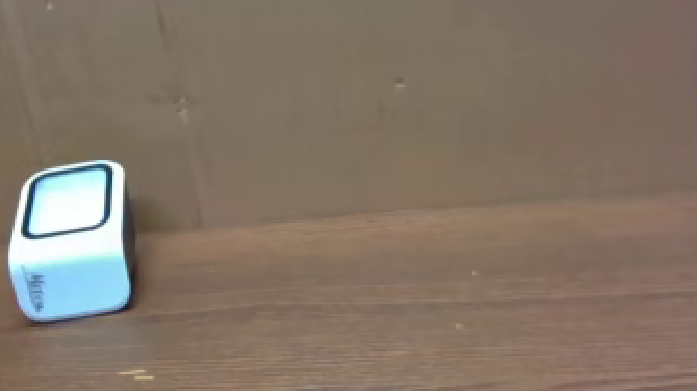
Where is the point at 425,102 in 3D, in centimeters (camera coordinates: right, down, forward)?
(6.3, -7.8, 60.0)

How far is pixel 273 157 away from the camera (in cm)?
61.9

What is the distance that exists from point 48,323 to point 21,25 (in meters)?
0.271

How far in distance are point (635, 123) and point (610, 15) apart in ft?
0.304

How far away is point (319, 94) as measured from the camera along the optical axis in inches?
23.59

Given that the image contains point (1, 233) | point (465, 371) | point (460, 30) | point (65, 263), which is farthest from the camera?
point (1, 233)

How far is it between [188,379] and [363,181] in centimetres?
27.1

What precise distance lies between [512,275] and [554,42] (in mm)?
200

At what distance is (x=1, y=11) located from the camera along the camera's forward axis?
0.575 meters

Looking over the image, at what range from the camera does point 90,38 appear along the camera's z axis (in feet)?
1.913

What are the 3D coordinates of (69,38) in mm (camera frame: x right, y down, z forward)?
(-248, -140, 583)

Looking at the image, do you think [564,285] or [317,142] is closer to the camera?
[564,285]

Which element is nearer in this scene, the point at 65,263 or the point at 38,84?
the point at 65,263

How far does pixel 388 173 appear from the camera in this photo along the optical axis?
623 millimetres

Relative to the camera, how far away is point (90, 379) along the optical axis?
1.386ft

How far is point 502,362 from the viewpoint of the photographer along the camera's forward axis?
1.353 feet

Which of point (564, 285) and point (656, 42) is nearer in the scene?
point (564, 285)

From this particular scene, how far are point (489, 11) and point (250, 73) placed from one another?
202 mm

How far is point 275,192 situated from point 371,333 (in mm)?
221

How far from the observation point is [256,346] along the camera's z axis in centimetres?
44.6

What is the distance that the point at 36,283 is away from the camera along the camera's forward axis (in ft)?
1.585

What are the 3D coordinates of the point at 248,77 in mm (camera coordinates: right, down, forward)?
(-89, -102, 595)

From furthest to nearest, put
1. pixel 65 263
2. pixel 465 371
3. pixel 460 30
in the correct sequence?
pixel 460 30 → pixel 65 263 → pixel 465 371
